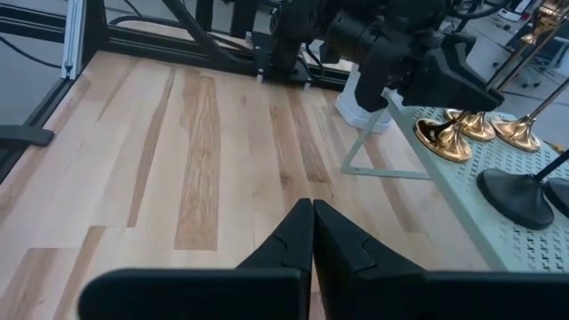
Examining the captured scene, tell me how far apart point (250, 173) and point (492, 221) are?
0.933 ft

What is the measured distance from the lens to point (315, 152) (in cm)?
48.7

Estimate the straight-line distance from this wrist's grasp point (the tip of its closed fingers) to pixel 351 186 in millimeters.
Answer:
356

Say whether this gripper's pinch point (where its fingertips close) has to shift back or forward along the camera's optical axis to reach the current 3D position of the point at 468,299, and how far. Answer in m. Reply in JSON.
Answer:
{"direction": "back", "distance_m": 0.074}

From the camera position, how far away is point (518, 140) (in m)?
0.36

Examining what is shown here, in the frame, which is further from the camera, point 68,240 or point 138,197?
point 138,197

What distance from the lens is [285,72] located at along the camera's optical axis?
61.8 cm

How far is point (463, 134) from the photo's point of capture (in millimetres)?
342

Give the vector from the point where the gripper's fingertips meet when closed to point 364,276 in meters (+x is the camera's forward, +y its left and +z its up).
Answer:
(-0.055, -0.004, -0.003)

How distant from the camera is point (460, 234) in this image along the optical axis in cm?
44.3

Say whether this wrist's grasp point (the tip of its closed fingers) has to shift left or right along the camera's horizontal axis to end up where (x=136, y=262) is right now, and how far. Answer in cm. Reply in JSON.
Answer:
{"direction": "left", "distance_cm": 15.9}

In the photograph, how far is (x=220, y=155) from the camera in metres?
0.42

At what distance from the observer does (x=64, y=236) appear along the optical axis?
0.28 metres

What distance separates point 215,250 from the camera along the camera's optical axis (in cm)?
31.8

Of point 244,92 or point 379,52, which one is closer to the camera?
point 379,52

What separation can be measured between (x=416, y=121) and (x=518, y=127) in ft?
0.48

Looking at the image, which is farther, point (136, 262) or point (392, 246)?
point (392, 246)

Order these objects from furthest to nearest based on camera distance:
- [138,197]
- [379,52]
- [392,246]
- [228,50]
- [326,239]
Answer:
[228,50] → [392,246] → [138,197] → [379,52] → [326,239]

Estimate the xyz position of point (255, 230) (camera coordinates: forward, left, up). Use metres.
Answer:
(0.349, 0.037, -0.081)

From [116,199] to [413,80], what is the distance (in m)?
0.34

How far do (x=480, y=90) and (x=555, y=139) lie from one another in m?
3.46

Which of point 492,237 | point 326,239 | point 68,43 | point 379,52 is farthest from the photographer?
point 68,43

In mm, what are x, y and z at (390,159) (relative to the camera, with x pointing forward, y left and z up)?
(532, -193, 7)

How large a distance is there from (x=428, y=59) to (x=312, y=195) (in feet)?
0.75

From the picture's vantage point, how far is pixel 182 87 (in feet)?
1.69

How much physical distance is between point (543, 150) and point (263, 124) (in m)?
0.40

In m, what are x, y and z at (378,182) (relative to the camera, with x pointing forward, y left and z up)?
(0.477, -0.152, -0.032)
